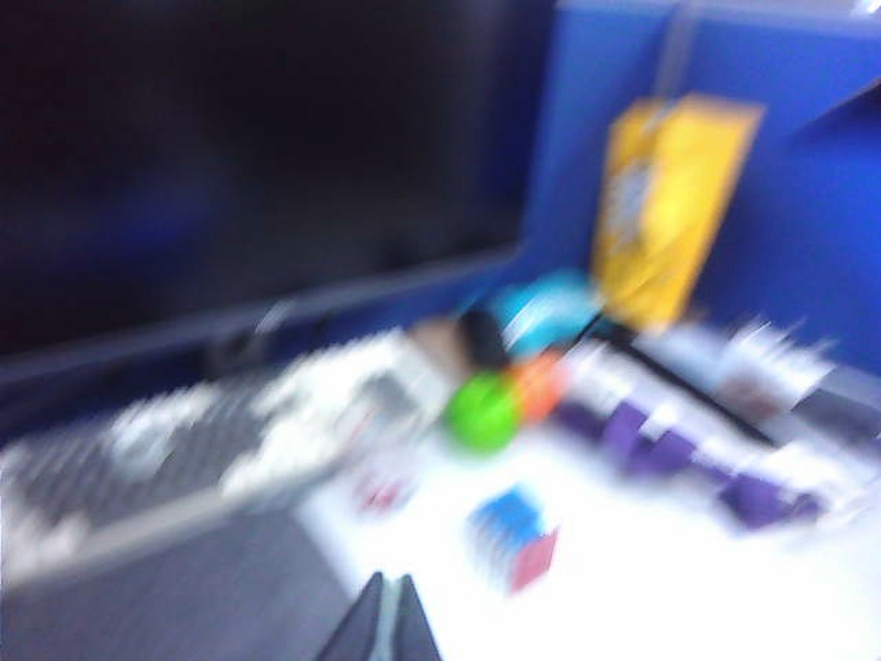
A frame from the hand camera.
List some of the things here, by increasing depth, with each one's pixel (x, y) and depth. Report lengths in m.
1. black monitor: [172, 172], 0.458 m
2. rubik's cube: [514, 539], 0.513 m
3. green ball: [483, 415], 0.648 m
4. purple and white object: [647, 427], 0.651 m
5. orange ball: [540, 383], 0.703 m
6. yellow bag: [671, 174], 0.816 m
7. teal object: [547, 311], 0.837 m

